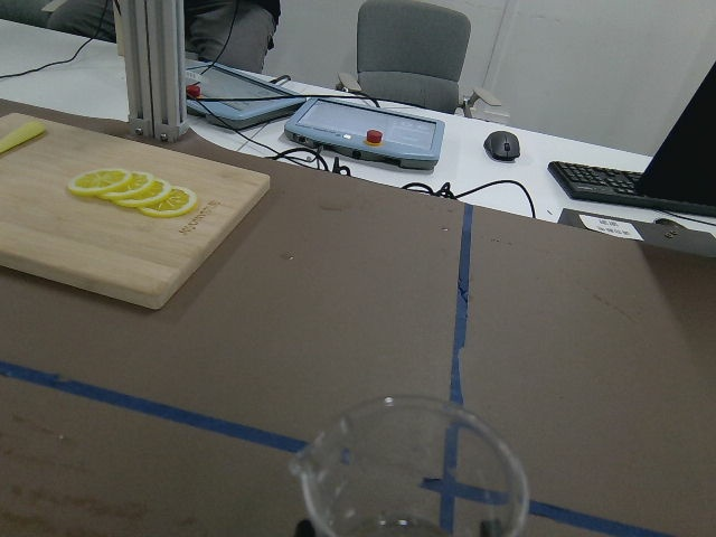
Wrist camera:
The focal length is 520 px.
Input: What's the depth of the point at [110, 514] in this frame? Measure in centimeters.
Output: Maybe 28 cm.
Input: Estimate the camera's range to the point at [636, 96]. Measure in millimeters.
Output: Maybe 2297 mm.
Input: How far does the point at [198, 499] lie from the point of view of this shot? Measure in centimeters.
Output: I'd estimate 29 cm.
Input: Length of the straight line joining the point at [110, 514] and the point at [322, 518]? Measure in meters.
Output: Somewhere around 0.11 m.
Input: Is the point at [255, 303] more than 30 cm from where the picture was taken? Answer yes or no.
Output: Yes.
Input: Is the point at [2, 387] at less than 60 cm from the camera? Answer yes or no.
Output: Yes.
